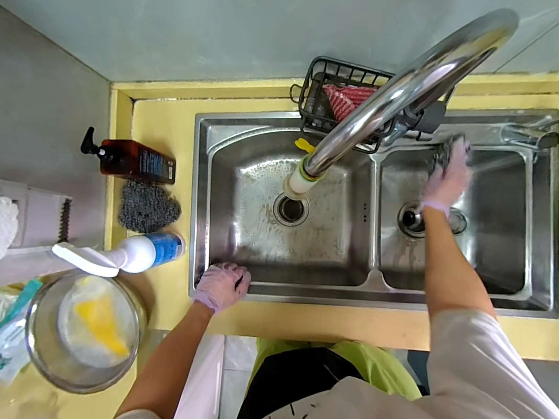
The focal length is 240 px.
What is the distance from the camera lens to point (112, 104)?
0.534m

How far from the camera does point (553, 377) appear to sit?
0.733 metres

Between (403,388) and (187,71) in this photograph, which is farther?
(187,71)

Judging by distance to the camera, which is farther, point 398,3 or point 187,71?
point 187,71

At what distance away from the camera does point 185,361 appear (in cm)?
40.1

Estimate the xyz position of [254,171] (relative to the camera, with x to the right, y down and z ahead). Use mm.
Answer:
(-77, -119, 753)

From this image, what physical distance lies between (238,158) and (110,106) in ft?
1.068

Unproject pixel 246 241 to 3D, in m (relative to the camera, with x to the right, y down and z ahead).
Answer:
(-0.102, 0.097, 0.741)

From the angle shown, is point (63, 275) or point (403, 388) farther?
point (63, 275)

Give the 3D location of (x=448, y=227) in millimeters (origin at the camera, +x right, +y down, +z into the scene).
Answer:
(312, 33, 448)

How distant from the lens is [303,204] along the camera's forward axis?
74.5 centimetres

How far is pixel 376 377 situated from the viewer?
0.422 m

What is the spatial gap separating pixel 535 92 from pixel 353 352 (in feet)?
2.081

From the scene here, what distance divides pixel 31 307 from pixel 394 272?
859mm

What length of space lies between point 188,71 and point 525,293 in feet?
2.767

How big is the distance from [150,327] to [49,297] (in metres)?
0.216

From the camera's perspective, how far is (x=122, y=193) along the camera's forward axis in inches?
21.27

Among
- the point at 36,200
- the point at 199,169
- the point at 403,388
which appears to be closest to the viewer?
the point at 36,200

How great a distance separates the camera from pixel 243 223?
2.453 ft

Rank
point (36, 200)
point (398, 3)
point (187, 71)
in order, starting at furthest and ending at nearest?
point (187, 71) → point (36, 200) → point (398, 3)

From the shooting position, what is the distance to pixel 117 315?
1.773 feet

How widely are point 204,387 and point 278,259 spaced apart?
2.365ft

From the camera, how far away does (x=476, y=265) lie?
2.072ft
